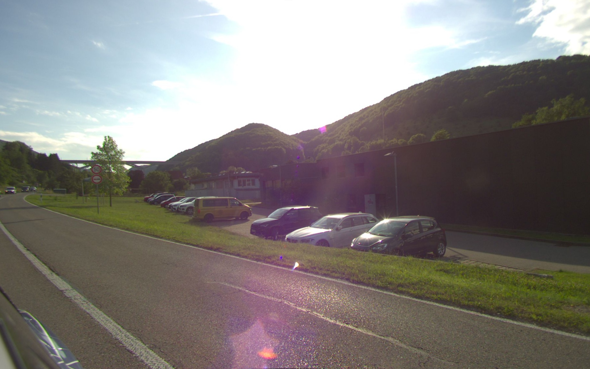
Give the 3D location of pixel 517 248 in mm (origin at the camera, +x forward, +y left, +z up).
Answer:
(12537, -9287, -2597)

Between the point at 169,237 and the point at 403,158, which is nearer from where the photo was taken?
the point at 169,237

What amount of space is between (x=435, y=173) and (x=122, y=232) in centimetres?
1961

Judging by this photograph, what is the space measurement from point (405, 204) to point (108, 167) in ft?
103

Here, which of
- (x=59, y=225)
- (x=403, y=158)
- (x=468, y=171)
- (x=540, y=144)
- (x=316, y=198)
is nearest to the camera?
(x=59, y=225)

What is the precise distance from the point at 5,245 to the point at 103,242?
96.8 inches

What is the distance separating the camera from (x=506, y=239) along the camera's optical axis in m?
14.8

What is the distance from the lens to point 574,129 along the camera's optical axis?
1519 centimetres

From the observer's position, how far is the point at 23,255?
7130mm

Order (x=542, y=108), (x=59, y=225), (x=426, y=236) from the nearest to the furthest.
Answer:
(x=426, y=236) → (x=59, y=225) → (x=542, y=108)

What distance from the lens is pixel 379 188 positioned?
26.0m

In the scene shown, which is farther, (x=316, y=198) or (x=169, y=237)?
(x=316, y=198)

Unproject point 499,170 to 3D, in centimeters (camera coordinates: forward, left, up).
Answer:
(1808, -1235, 75)

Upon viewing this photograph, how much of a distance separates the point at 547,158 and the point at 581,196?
2286mm

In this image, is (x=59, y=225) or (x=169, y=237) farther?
(x=59, y=225)

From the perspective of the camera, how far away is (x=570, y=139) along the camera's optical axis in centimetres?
1525

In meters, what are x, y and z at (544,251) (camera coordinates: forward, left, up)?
(11.75, -9.75, -2.54)

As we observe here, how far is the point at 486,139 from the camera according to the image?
61.1 ft

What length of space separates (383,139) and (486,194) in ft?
71.4

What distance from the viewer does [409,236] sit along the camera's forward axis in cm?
1024

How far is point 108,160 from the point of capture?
3515 centimetres

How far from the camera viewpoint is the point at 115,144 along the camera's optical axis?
117ft

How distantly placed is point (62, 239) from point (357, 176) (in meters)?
23.4
